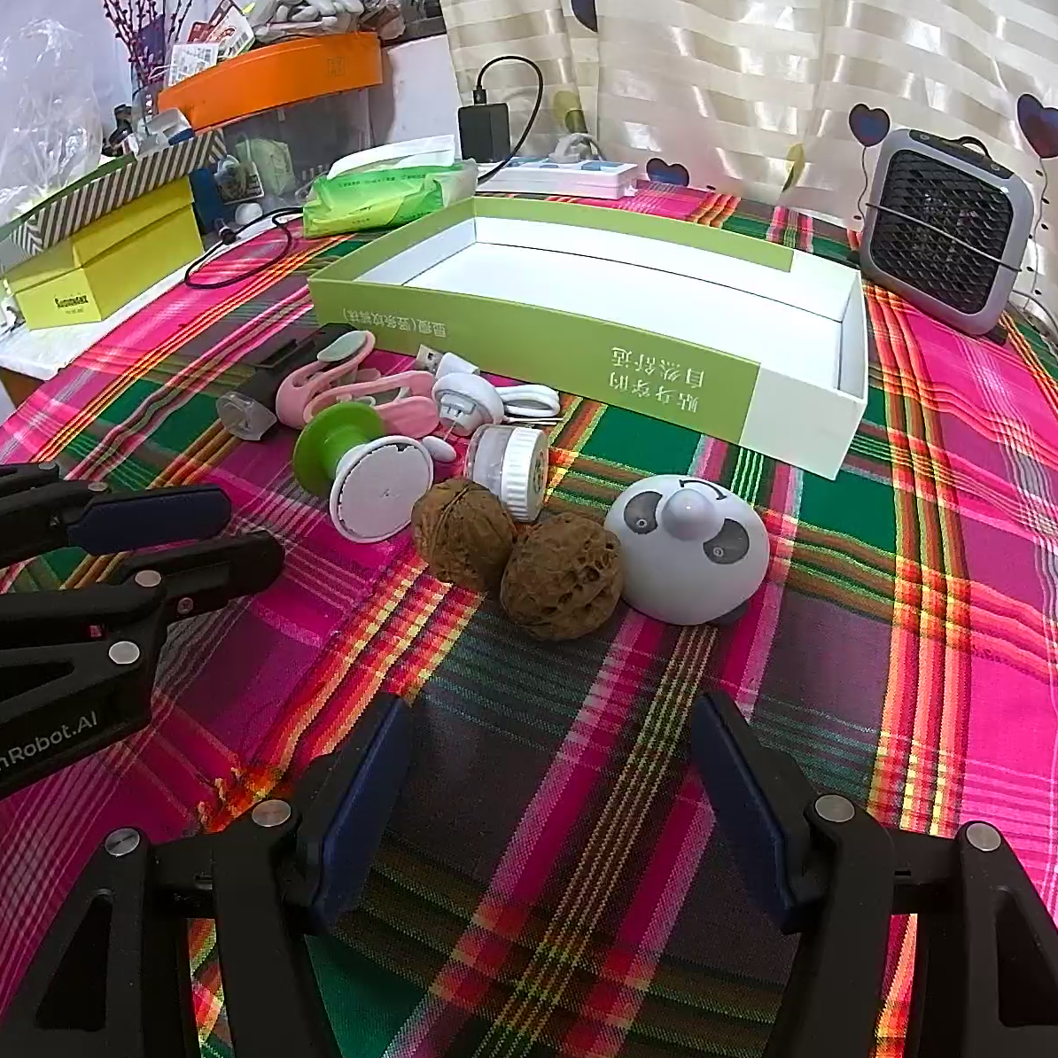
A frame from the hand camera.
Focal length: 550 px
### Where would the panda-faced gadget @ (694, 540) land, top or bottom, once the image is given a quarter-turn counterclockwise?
Top.

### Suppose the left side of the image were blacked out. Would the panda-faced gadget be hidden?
No.

